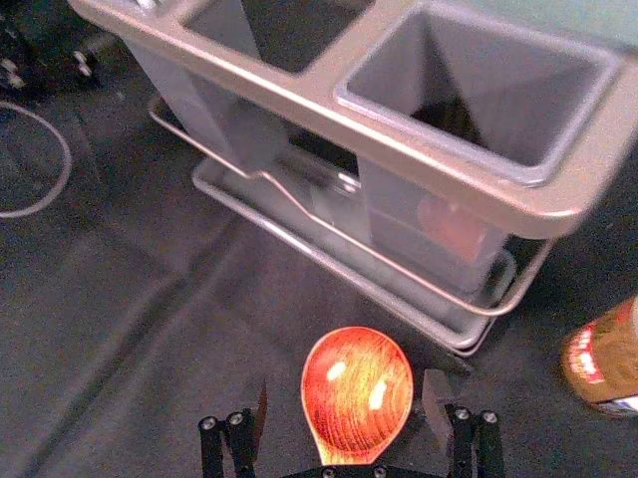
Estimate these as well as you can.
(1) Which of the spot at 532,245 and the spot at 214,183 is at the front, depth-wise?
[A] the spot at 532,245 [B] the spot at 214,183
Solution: A
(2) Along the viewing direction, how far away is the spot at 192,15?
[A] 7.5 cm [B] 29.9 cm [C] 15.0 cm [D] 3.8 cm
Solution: C
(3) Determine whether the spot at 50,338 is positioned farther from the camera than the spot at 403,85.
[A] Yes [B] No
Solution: A
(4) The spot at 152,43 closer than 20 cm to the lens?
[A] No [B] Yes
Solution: B
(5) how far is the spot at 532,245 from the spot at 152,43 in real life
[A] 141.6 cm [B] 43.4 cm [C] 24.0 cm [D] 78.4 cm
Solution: C
